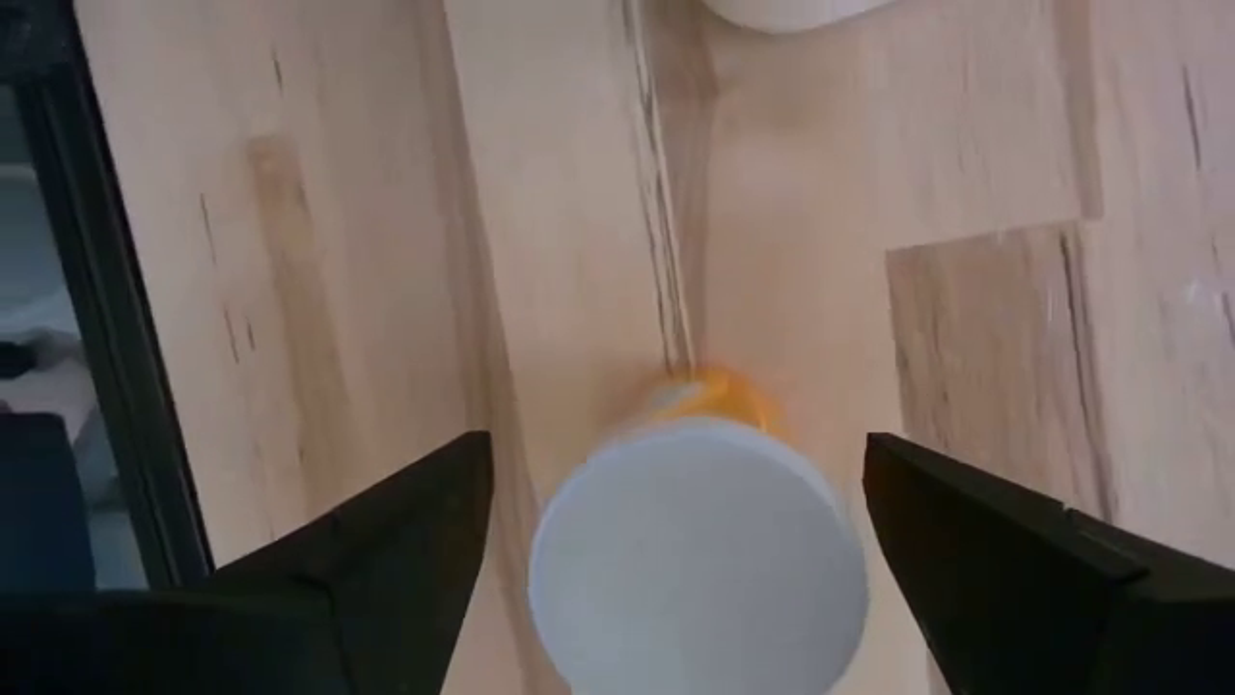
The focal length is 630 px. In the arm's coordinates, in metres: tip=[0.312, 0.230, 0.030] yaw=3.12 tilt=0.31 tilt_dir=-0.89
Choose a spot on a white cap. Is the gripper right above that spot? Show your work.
White cap: pixel (697, 560)
Where the gripper would land: (687, 455)
Offset right in the picture ≈ 0.005 m
Offset up in the picture ≈ -0.003 m
Picture right, in the arm's axes = (cos(yaw), sin(yaw)) = (cos(3.12), sin(3.12)) = (-1.000, 0.022)
Picture up, in the arm's axes = (-sin(yaw), cos(yaw)) = (-0.022, -1.000)
Move = offset right * picture right + offset up * picture up = 0.005 * (-1.000, 0.022) + (-0.003) * (-0.022, -1.000) = (-0.005, 0.003) m
New position = tip + move = (0.312, 0.230) + (-0.005, 0.003) = (0.307, 0.233) m
Distance to move = sqrt((-0.005)^2 + 0.003^2) = 0.006 m
Lined up (within 0.02 m)? 0.006 < 0.02, so yes
